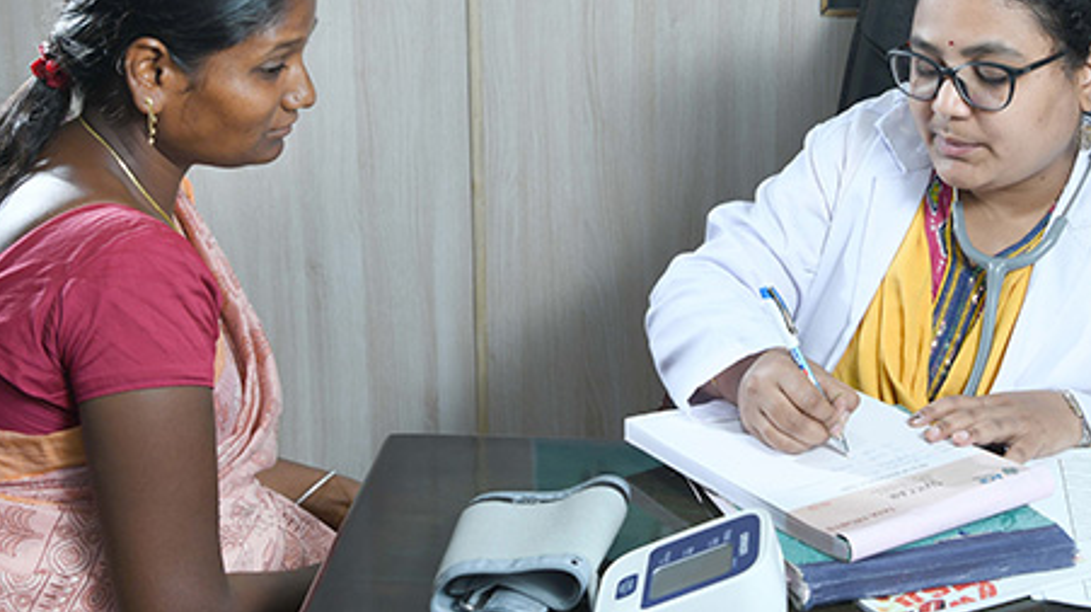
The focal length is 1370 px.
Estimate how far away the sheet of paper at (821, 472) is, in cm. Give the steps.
Edges: (657, 461), (975, 450)
Actual size ≈ 28.6 cm
Size in the image = sqrt((975 - 657)^2 + (461 - 450)^2) = 318 px
Distance from the camera = focal length * actual size / size in the image = 1370 * 28.6 / 318 = 123.2 cm
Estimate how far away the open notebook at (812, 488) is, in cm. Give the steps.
Edges: (624, 424), (1053, 488)
Actual size ≈ 37.3 cm
Size in the image = sqrt((1053 - 624)^2 + (488 - 424)^2) = 434 px
Distance from the camera = focal length * actual size / size in the image = 1370 * 37.3 / 434 = 117.7 cm
